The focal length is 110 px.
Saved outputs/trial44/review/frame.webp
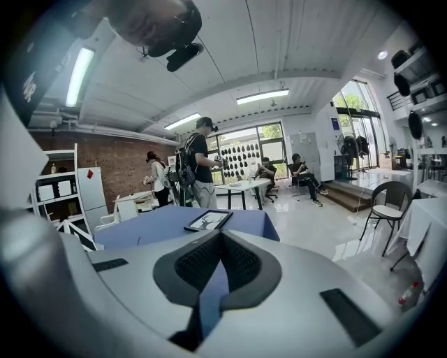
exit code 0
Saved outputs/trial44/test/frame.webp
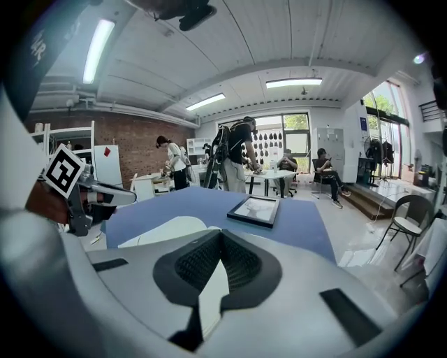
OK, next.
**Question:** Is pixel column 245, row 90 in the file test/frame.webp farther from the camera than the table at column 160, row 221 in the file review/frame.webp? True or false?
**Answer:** true

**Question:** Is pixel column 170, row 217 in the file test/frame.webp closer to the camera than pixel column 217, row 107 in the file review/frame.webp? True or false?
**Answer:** true

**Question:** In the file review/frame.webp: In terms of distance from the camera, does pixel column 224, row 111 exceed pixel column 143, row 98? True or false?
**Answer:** true

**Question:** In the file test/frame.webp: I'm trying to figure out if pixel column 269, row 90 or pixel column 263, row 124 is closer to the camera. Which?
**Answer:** pixel column 269, row 90

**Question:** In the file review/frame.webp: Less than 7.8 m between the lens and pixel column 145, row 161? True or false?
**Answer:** true

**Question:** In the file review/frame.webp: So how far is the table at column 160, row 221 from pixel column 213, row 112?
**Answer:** 3.47 m

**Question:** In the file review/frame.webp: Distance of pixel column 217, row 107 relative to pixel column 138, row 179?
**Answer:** 3.42 m

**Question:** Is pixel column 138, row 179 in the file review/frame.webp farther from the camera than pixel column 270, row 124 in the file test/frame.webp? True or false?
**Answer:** false

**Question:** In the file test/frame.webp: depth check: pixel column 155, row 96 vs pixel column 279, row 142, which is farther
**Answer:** pixel column 279, row 142

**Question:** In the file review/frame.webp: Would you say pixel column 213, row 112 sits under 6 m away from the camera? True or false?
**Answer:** true

